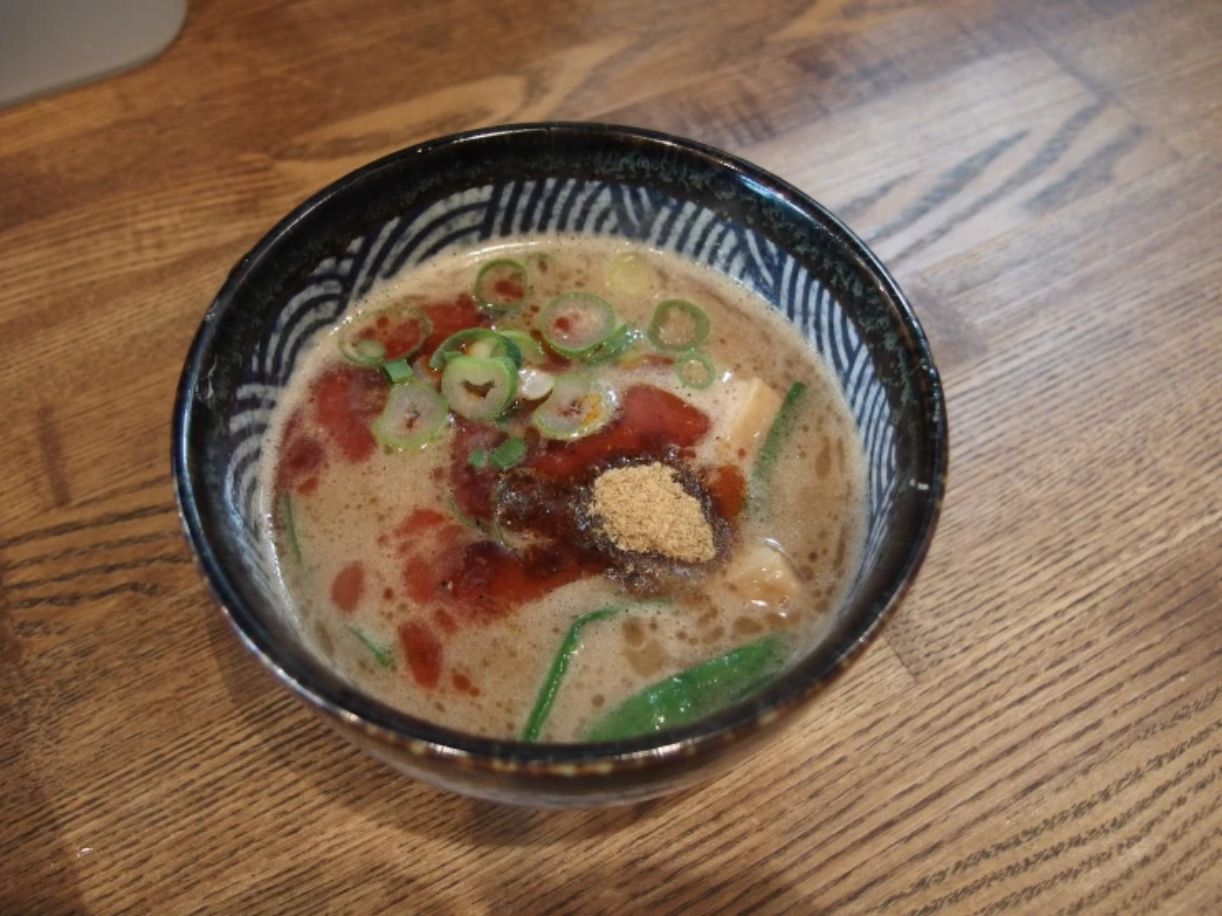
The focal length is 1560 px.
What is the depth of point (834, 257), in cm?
32.5
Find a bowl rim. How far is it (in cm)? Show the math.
Location: (620, 749)
Edges: (190, 531), (945, 478)
Span in pixels = √((945 − 190)² + (531 − 478)²) = 757 px
Real span ≈ 12.9 cm
Depth = focal length × real span ÷ span in pixels = 1560 × 12.9 ÷ 757 = 26.6 cm
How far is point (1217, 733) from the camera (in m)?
0.333
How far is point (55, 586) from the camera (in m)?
0.347
